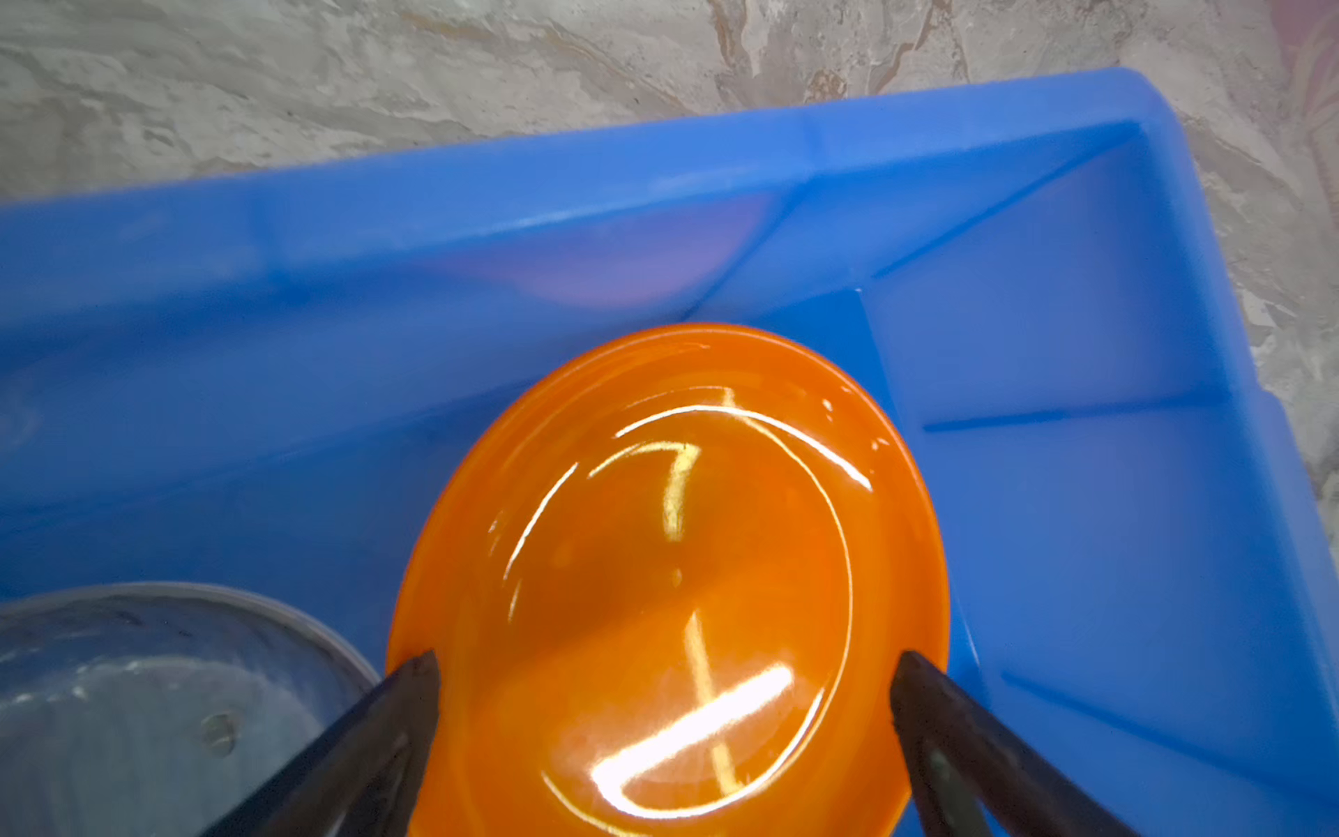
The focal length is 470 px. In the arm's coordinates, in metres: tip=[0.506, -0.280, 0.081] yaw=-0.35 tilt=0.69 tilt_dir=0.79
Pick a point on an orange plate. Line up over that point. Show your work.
Orange plate: pixel (673, 579)
Going straight down, the gripper lands at: (634, 641)
Gap right in the image ≈ 0.010 m
Gap up in the image ≈ 0.013 m
Image right, in the arm's axes = (cos(yaw), sin(yaw)) = (cos(-0.35), sin(-0.35)) = (0.939, -0.343)
Image up, in the arm's axes = (-sin(yaw), cos(yaw)) = (0.343, 0.939)
Move = gap right * image right + gap up * image up = 0.010 * (0.939, -0.343) + 0.013 * (0.343, 0.939) = (0.014, 0.009) m
Target = tip + move = (0.506, -0.280) + (0.014, 0.009) = (0.520, -0.271) m
Distance to move = sqrt(0.014^2 + 0.009^2) = 0.017 m
Lined up to begin with (within 0.02 m)? 0.017 < 0.02, so yes
